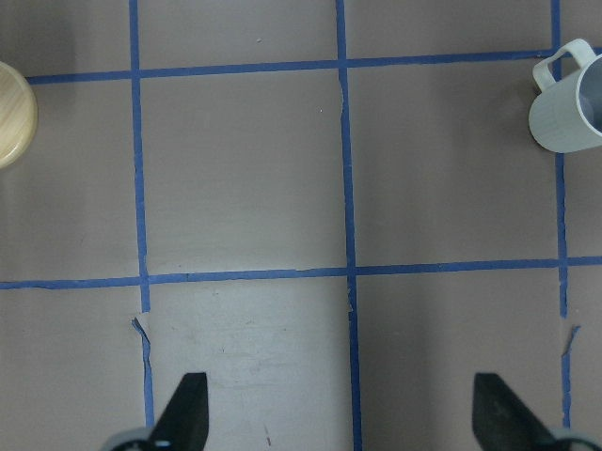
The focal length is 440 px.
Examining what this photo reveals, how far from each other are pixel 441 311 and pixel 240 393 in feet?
0.81

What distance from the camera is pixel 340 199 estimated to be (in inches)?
19.57

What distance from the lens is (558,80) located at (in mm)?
491

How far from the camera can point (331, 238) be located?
49.8 cm

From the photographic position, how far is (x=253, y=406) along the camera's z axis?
50.2cm

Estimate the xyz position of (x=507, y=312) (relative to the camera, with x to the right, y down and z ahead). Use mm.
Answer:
(231, 96, 493)

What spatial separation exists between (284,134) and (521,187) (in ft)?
0.90

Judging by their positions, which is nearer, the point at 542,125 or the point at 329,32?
the point at 542,125

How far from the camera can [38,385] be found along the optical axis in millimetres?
507

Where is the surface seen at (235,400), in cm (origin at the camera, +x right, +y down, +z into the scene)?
(-7.8, 20.0, 50.2)

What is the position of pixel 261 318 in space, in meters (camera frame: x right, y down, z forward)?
(-0.048, 0.105, 0.501)

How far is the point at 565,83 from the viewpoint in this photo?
0.42 metres

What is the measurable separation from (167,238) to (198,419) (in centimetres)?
39.2

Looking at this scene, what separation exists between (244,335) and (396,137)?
28.6 cm

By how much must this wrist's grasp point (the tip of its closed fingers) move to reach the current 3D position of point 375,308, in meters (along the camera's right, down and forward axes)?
(0.070, 0.035, 0.337)

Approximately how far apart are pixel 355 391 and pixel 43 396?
36.2 centimetres

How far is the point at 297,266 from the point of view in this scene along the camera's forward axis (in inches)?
19.65

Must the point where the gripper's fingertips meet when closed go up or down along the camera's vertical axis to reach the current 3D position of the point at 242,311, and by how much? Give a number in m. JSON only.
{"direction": "down", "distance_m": 0.039}

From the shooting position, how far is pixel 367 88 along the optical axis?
495 mm

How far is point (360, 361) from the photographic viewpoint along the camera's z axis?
49.8 cm

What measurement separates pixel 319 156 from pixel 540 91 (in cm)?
26.0

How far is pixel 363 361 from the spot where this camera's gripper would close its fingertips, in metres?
0.35

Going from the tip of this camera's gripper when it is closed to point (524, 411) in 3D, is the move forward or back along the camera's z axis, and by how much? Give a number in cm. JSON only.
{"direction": "back", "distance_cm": 4.1}
